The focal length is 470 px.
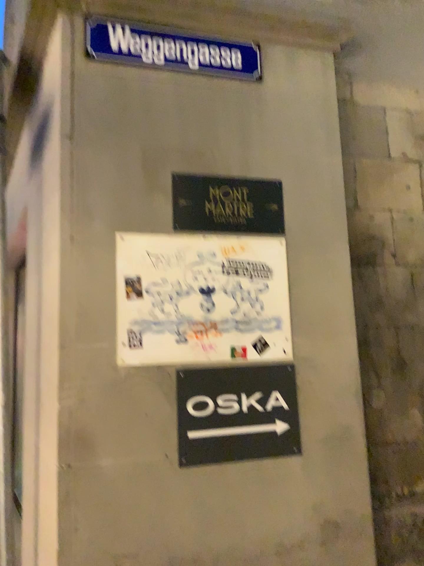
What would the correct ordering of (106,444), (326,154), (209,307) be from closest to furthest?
(106,444) < (209,307) < (326,154)

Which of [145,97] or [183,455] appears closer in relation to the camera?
[183,455]

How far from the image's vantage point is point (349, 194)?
2506 mm

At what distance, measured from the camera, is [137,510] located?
6.17 ft

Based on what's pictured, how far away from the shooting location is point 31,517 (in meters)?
2.23

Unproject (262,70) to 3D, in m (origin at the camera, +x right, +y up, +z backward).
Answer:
(0.26, 1.04, -2.37)

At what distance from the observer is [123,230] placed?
205 cm

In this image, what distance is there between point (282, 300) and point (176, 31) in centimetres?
138

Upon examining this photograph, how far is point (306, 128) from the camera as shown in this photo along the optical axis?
94.0 inches

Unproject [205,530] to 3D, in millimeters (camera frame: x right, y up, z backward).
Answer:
(-24, -1049, -1939)

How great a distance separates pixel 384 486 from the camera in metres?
2.29

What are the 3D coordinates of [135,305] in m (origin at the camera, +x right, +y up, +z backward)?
(-0.33, -0.12, -2.00)

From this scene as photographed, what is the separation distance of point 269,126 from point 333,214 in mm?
544

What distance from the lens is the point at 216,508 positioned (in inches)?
77.5

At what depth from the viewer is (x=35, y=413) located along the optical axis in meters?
2.33

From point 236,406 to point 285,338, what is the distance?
385 millimetres

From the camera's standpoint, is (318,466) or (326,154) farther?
(326,154)

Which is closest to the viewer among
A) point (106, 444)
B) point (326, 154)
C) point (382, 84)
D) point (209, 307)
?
point (106, 444)

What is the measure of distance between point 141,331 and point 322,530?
1.19m

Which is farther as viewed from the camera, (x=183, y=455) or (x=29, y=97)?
(x=29, y=97)

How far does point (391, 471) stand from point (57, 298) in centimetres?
180

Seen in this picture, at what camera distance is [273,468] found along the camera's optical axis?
2.06 metres

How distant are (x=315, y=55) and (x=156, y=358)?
69.2 inches
